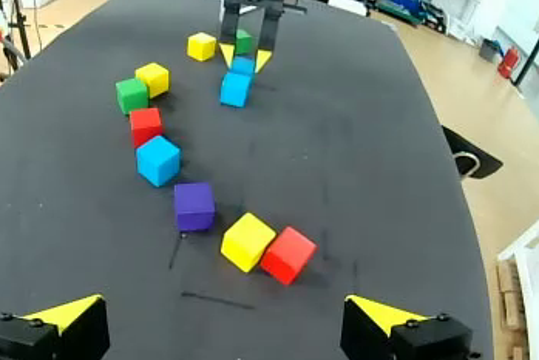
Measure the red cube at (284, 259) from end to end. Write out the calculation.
Real size: about 4.2 cm
Edges: (272, 275), (303, 235)
Size in the image = sqrt((303 - 272)^2 + (275 - 235)^2) = 51 px
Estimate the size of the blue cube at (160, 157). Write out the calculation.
Real size: about 4.1 cm
Edges: (143, 175), (174, 144)
Size in the image = sqrt((174 - 143)^2 + (175 - 144)^2) = 44 px
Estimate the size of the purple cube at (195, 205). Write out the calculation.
Real size: about 4.0 cm
Edges: (195, 183), (195, 230)
Size in the image = 230 - 183 = 47 px
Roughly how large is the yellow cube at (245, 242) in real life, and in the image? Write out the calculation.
Real size: about 4.2 cm
Edges: (231, 262), (261, 221)
Size in the image = sqrt((261 - 231)^2 + (262 - 221)^2) = 51 px
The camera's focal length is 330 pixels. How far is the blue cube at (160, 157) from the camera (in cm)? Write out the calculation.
Distance = focal length * real size / size in the image = 330 * 4.1 / 44 = 30.7 cm
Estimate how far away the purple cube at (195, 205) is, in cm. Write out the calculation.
Distance = focal length * real size / size in the image = 330 * 4.0 / 47 = 28.1 cm
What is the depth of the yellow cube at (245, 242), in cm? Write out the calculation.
Distance = focal length * real size / size in the image = 330 * 4.2 / 51 = 27.2 cm
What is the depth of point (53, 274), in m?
0.234
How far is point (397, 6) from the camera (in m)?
3.161
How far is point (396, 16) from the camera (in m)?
3.245
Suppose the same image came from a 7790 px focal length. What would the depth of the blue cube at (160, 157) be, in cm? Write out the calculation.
Distance = focal length * real size / size in the image = 7790 * 4.1 / 44 = 725.9 cm
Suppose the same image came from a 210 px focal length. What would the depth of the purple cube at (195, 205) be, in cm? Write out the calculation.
Distance = focal length * real size / size in the image = 210 * 4.0 / 47 = 17.9 cm
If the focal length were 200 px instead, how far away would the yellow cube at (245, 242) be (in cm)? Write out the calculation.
Distance = focal length * real size / size in the image = 200 * 4.2 / 51 = 16.5 cm
